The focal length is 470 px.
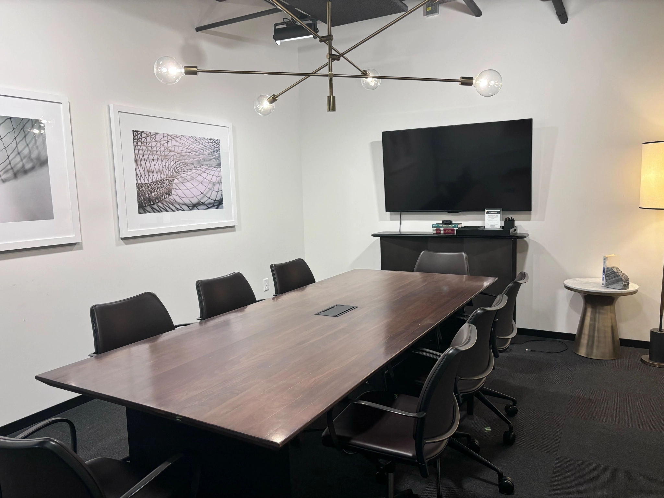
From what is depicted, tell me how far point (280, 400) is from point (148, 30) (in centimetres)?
355

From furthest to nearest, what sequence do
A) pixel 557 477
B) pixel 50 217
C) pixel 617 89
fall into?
pixel 617 89 → pixel 50 217 → pixel 557 477

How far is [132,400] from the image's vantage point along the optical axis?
169cm

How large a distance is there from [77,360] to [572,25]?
197 inches

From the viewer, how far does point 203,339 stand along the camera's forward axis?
2348 mm

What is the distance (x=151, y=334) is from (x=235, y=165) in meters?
2.60

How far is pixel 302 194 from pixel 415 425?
4.36 m

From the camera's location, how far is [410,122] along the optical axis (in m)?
5.02

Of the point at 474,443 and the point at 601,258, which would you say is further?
the point at 601,258

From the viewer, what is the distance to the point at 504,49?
4.49 m

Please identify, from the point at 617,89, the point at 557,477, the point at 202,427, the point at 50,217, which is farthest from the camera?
the point at 617,89

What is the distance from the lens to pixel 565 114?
4.30m

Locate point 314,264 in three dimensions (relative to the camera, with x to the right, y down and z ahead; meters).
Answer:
(-0.22, 0.19, 5.89)

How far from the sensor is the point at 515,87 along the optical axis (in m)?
4.48

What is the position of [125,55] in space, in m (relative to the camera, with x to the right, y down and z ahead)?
(-1.65, -1.55, 3.75)

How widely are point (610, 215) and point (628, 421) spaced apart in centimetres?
199

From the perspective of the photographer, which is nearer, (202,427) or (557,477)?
(202,427)

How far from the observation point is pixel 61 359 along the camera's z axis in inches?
132

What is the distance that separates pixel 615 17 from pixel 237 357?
167 inches

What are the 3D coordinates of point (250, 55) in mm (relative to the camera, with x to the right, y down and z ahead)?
(-878, -2077, 5020)

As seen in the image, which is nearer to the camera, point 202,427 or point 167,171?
point 202,427

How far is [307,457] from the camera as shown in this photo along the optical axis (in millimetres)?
2484

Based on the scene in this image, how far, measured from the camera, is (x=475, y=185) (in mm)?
4672
